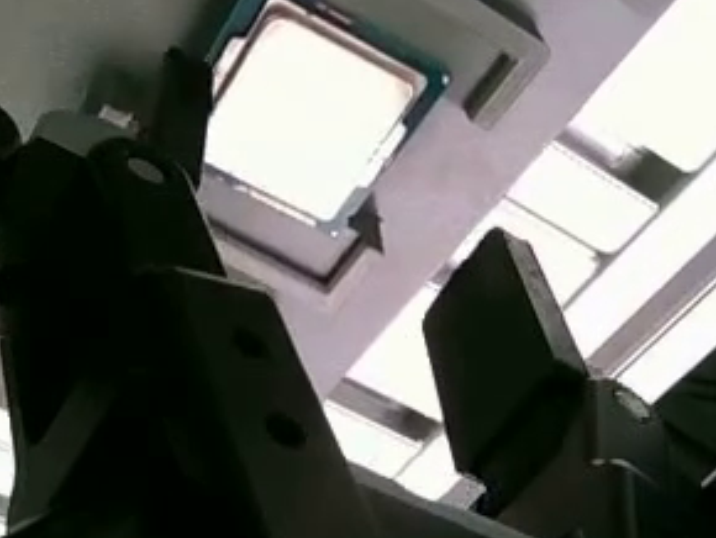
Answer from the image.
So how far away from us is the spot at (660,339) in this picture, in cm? I'd say 22.5 centimeters.
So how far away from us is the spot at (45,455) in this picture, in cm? I'd say 10.1 centimeters.
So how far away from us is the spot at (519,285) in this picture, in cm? I'd say 14.6 centimeters.
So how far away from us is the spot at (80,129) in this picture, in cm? I'd say 12.2 centimeters.
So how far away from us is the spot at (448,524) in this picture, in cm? I'd say 9.2 centimeters.
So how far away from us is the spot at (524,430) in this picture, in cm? I'd say 13.3 centimeters.
